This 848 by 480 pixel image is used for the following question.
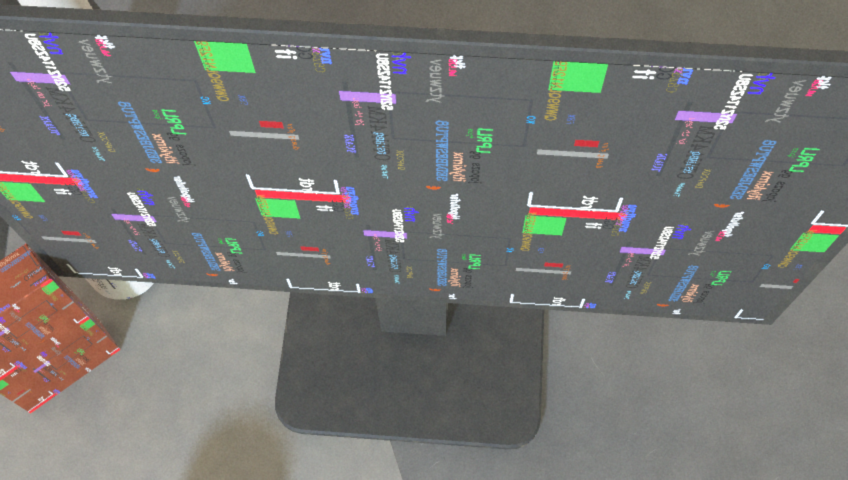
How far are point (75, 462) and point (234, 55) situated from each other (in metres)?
0.485

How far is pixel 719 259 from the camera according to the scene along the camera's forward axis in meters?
0.624

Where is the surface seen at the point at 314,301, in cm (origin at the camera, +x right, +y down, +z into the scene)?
(-9.4, 5.3, 85.2)

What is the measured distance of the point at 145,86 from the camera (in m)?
0.487

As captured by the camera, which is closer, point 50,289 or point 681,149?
point 681,149

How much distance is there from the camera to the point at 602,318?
0.853 metres

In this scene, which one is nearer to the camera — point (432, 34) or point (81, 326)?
point (432, 34)

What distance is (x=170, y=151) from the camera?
1.799ft

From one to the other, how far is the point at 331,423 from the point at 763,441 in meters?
0.353

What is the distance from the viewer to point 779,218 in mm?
565

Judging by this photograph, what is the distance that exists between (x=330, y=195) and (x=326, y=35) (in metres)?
0.160

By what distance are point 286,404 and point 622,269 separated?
12.47 inches

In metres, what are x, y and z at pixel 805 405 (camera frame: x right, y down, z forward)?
(0.316, 0.137, 0.819)

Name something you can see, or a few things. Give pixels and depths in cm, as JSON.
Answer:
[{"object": "box", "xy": [44, 332], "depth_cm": 74.4}]

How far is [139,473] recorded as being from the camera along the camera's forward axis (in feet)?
2.641

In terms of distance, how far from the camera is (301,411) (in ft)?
2.669

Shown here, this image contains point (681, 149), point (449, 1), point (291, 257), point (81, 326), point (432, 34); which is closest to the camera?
point (432, 34)

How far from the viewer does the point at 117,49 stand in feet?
1.507
